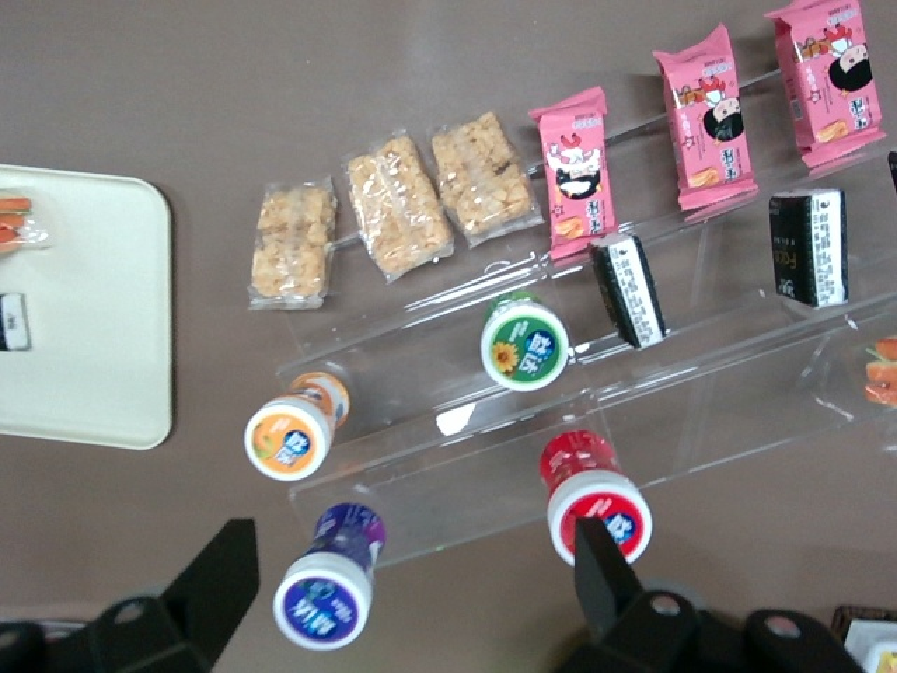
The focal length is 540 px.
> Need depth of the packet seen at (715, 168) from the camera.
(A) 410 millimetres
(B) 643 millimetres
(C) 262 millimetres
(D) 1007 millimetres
(A)
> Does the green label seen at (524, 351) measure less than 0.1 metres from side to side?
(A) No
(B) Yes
(B)
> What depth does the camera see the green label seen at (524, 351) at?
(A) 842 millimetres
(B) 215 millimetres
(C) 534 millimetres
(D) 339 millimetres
(D)
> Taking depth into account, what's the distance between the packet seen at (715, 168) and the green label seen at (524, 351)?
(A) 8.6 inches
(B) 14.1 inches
(A)
